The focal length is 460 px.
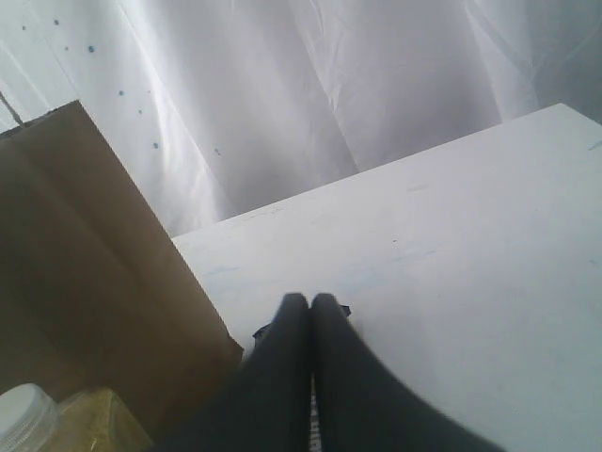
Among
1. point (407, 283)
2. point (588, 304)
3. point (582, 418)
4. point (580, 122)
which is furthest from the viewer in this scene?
point (580, 122)

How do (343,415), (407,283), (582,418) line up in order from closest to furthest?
1. (343,415)
2. (582,418)
3. (407,283)

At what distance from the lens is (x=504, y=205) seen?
0.539m

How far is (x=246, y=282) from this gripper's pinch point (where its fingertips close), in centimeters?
46.4

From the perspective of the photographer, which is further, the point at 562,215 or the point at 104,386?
the point at 562,215

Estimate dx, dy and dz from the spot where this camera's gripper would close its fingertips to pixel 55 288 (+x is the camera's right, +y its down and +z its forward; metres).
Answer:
(-0.146, 0.018, 0.161)

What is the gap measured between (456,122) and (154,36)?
0.507m

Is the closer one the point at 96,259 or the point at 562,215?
the point at 96,259

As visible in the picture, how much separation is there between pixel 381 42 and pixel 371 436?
0.729 meters

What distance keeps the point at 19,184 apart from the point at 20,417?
0.413 feet

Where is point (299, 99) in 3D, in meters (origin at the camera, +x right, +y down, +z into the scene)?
(-0.001, -0.178, 0.774)

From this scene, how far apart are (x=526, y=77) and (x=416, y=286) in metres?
0.459

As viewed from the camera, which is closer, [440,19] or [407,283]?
[407,283]

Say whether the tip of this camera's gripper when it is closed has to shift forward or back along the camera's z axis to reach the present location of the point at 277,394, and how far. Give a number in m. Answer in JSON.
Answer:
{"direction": "back", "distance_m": 0.048}

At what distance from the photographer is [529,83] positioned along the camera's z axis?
2.419ft

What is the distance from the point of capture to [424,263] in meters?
0.492

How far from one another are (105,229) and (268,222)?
0.395 metres

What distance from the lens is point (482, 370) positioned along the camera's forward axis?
35.0cm

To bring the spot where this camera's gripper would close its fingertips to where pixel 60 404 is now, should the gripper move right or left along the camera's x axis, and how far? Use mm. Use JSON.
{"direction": "left", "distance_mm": 137}

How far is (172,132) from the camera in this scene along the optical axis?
2.687 feet

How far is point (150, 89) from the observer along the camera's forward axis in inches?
30.75

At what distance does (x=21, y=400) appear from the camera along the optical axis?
9.24 inches

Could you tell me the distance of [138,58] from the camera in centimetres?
75.4

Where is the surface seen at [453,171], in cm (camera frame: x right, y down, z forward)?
(21.8, -4.8, 65.8)

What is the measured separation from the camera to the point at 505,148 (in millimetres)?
669

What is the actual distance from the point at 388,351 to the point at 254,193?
20.38 inches

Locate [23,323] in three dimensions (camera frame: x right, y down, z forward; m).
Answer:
(-0.158, 0.067, 0.267)
